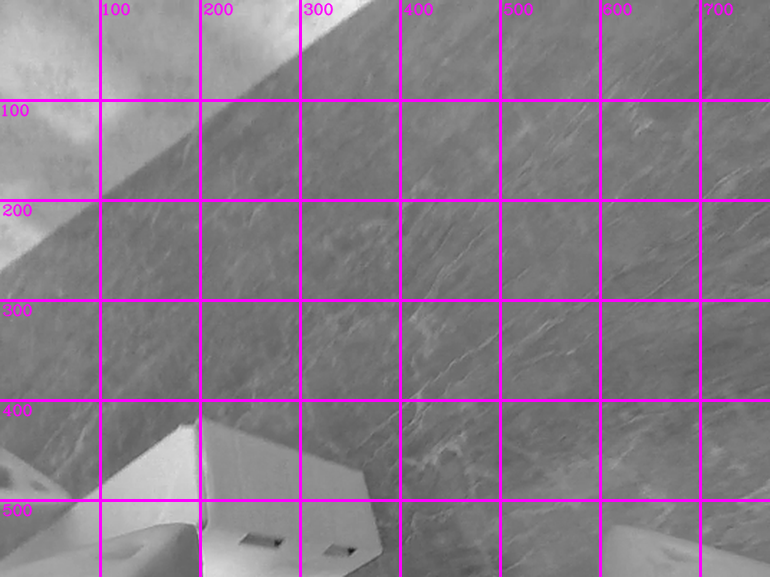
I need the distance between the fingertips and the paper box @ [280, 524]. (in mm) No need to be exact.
125
